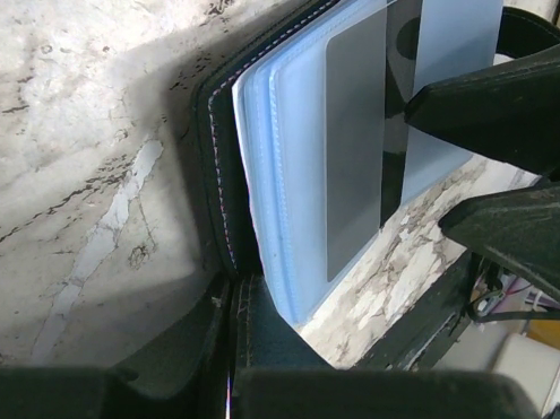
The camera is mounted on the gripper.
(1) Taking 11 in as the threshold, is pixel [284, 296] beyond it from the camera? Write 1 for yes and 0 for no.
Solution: 0
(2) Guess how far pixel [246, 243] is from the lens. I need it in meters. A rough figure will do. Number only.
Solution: 0.13
